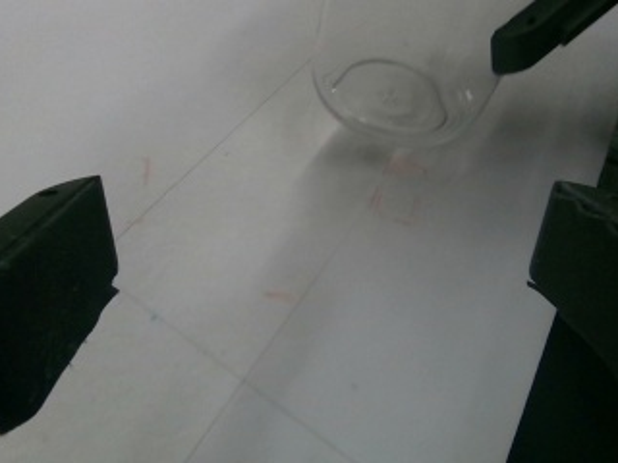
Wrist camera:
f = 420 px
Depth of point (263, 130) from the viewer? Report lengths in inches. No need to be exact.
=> Close to 10 in.
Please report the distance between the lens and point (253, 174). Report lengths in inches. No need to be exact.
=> Somewhere near 9 in.
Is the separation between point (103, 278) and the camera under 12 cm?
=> Yes.
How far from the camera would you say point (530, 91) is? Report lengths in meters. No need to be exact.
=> The camera is 0.30 m from point (530, 91).
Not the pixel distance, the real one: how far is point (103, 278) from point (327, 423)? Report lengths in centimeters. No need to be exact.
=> About 13 cm.
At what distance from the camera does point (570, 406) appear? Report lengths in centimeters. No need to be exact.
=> Point (570, 406) sits about 19 cm away.
